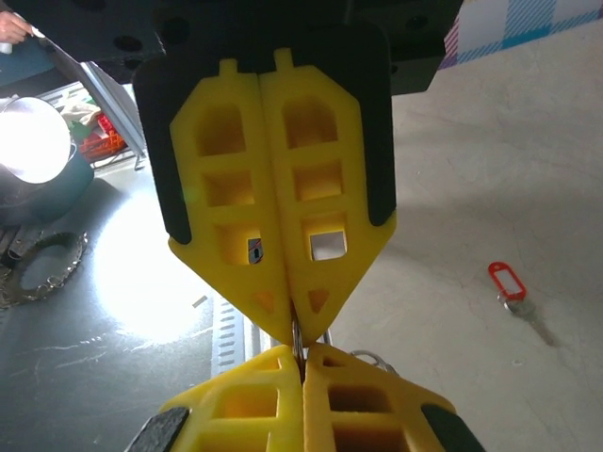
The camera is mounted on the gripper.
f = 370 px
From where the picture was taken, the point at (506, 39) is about 695 millimeters away.
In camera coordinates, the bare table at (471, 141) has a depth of 526 millimeters.
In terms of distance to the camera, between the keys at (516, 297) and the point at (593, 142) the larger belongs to the point at (593, 142).
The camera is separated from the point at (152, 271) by 530 millimeters.
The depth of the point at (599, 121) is 486 millimeters.
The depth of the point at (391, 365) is 360 millimeters.
